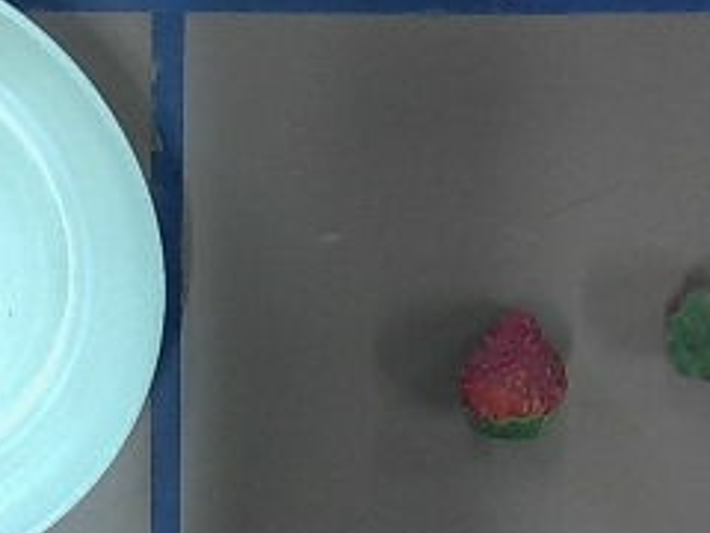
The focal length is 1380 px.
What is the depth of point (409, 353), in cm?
44.3
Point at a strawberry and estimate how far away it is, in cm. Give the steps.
Position in the image: (516, 380)
Opposite edges: (474, 420), (549, 345)
Apparent span = √((549 − 474)² + (420 − 345)²) = 106 px
Real span ≈ 3.3 cm
Distance = focal length × real span ÷ apparent span = 1380 × 3.3 ÷ 106 = 43.0 cm
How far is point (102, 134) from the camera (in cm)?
40.5
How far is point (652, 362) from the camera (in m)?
0.45
